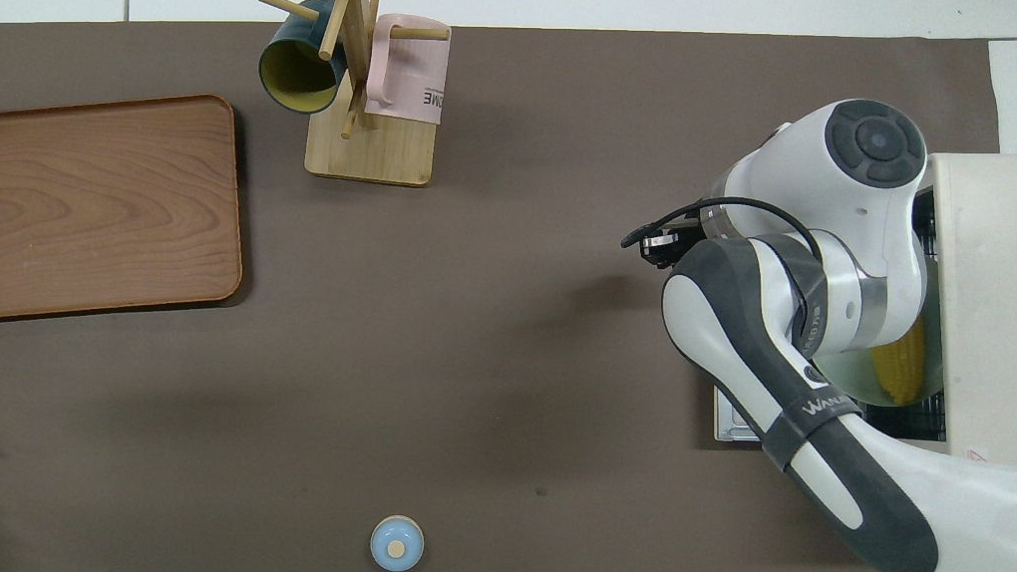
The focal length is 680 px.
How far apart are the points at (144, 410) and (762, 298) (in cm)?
69.8
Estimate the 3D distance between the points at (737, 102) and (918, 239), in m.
0.49
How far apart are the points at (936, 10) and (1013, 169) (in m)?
0.36
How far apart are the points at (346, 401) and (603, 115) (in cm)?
49.5
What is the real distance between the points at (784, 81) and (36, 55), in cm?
97.5
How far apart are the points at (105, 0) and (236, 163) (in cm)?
28.6
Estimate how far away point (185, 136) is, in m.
0.87
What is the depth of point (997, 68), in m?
0.89
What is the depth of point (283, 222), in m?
0.87
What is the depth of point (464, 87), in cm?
88.3
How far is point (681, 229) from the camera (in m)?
0.68
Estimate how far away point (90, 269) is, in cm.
84.9
